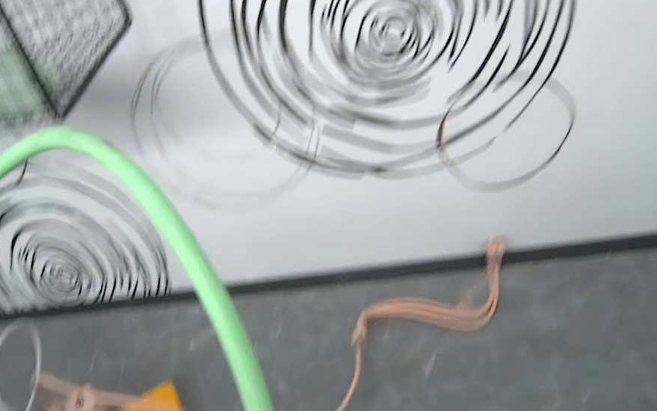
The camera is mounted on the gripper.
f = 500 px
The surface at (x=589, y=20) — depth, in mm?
Depth: 446 mm.
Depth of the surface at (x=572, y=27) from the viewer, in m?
Depth: 0.449 m.
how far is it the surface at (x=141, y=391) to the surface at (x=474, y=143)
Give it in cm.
I get 41.0 cm.
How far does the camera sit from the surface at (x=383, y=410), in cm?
About 44.4 cm from the camera.
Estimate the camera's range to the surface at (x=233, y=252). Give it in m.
0.603 m or so.
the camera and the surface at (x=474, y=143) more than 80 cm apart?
no
